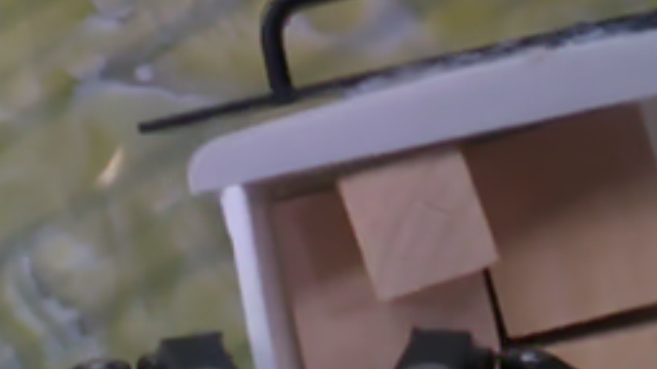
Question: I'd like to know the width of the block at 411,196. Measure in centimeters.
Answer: Approx. 3.2 centimeters.

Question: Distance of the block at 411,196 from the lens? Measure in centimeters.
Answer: Approx. 30.0 centimeters.

